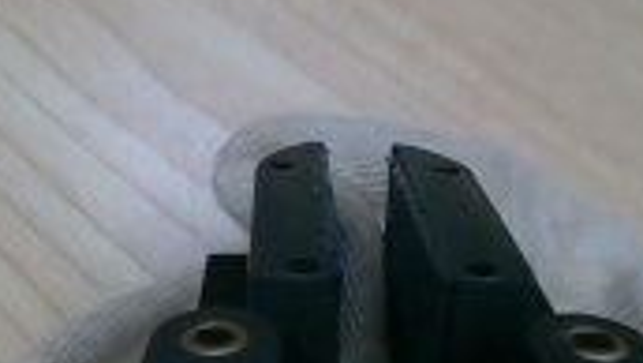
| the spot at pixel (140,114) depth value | 0.143 meters |
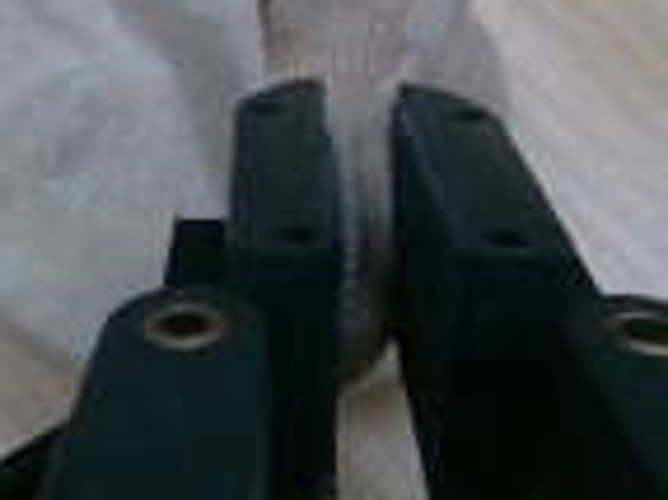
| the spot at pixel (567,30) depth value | 0.156 meters |
